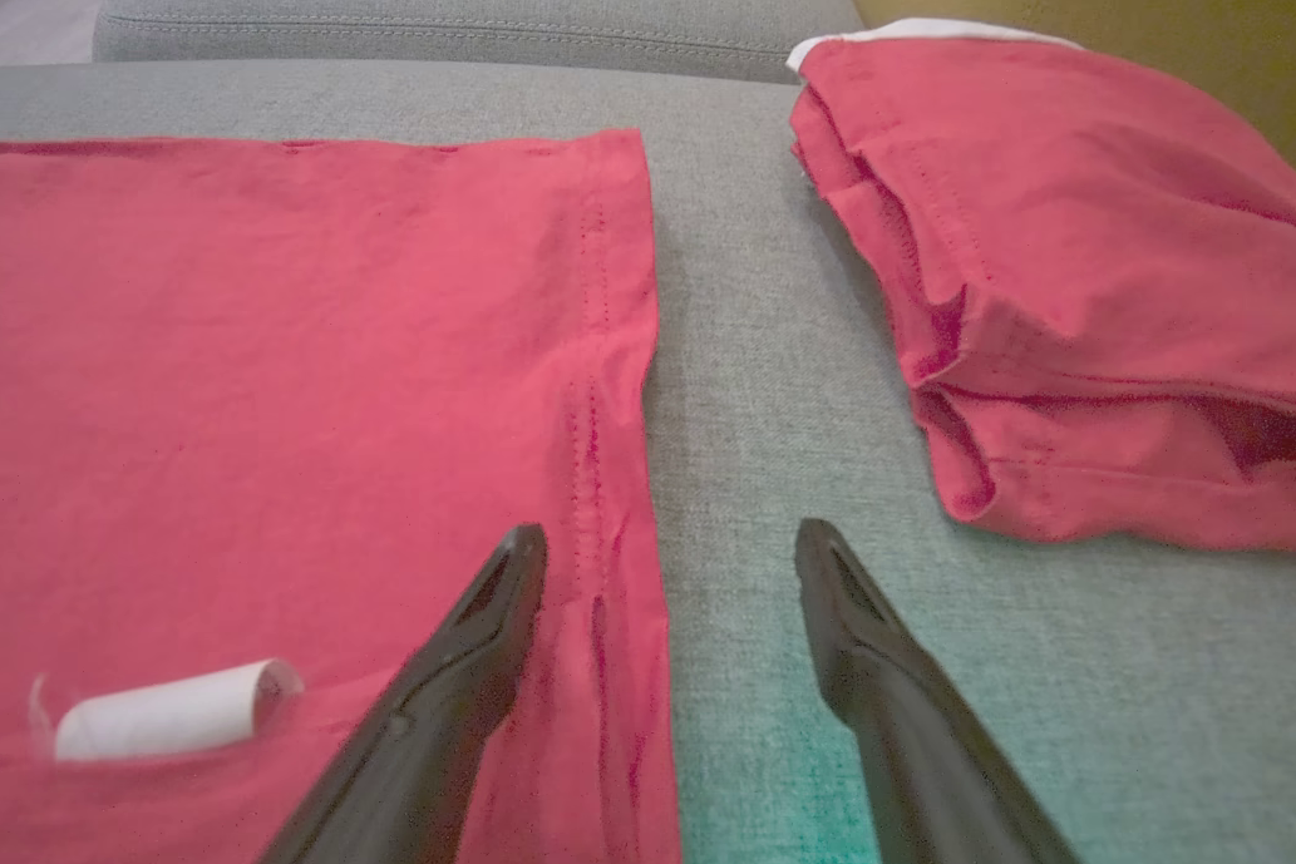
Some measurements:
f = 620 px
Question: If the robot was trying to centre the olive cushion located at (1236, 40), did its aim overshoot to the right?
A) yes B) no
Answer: B

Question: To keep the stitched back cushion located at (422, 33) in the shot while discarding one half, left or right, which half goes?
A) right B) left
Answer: A

